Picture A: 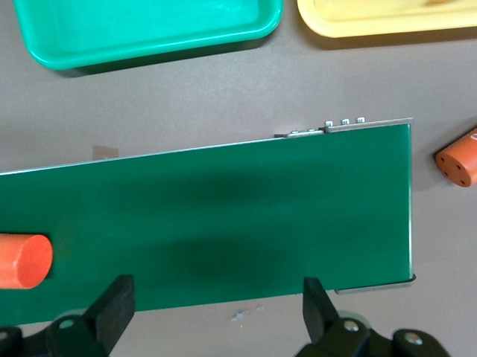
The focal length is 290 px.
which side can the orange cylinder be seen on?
left
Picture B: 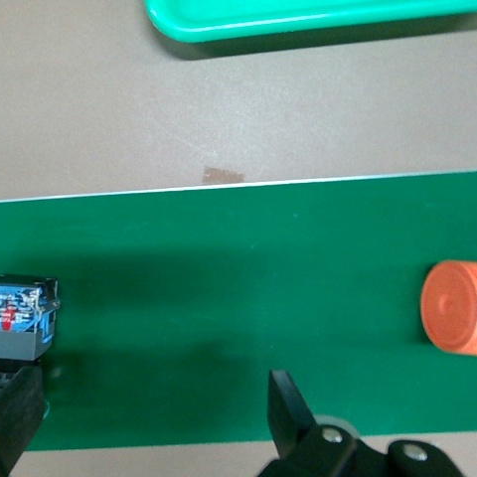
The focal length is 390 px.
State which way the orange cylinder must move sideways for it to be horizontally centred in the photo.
left
